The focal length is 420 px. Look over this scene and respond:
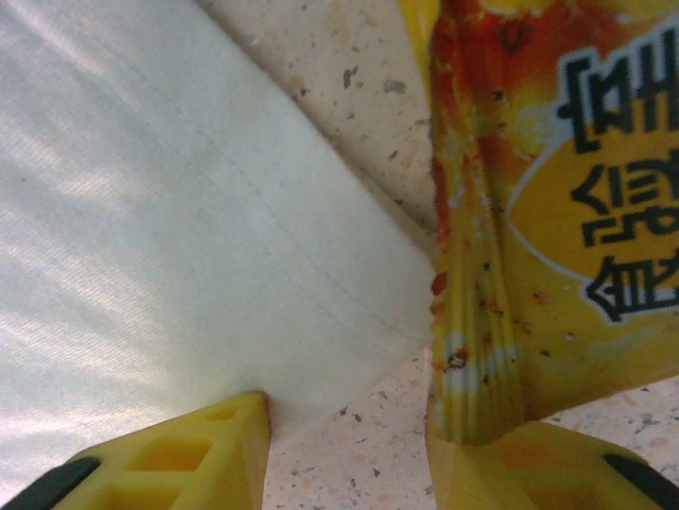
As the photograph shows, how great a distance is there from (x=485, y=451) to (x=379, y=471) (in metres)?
0.041

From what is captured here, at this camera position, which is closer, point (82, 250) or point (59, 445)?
point (82, 250)

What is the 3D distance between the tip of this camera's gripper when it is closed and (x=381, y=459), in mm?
14

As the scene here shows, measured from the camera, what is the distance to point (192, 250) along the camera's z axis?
75mm

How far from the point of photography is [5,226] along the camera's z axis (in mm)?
75

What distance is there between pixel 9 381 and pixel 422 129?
10.4 centimetres

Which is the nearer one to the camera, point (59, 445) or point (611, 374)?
point (611, 374)

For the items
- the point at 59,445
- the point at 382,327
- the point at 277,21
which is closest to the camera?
the point at 277,21

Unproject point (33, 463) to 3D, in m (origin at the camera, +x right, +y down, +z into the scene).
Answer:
(-0.078, 0.052, 0.104)

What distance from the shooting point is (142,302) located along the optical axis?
0.081 m

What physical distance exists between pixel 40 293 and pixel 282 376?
0.167 feet

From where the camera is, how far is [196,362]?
8.7 cm

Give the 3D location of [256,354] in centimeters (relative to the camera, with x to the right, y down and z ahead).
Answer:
(-1.7, 1.9, 8.4)

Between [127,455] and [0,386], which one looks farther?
[0,386]

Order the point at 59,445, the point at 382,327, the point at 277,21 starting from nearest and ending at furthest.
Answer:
the point at 277,21, the point at 382,327, the point at 59,445

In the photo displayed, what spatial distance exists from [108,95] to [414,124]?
47 millimetres

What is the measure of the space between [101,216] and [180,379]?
3.8cm

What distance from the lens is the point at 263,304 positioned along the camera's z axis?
0.258 feet

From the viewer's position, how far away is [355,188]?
0.218ft

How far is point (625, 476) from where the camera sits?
5.7 centimetres

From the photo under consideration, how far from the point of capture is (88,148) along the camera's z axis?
0.222 feet

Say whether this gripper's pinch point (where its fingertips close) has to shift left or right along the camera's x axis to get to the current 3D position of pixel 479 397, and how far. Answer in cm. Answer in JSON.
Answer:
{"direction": "right", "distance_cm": 1.8}

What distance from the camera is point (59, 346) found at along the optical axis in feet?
0.286

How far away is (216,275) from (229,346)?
0.054ft

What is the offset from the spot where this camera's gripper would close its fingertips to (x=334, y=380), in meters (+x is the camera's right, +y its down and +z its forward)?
(-0.003, -0.010, -0.007)

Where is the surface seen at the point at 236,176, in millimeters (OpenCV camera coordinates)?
(-17, -14, 68)
